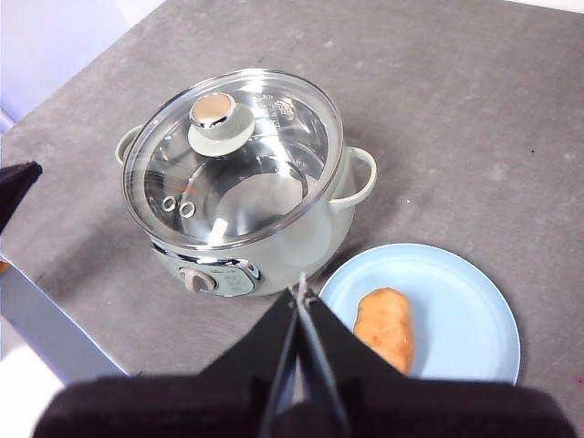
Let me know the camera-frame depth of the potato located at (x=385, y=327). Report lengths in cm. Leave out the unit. 38.7
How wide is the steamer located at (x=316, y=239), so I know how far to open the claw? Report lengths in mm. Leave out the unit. 235
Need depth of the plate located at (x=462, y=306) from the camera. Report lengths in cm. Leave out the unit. 43.2
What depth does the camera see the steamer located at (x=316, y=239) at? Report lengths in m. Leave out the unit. 0.425
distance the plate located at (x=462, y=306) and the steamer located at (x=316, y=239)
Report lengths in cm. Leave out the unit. 16.8
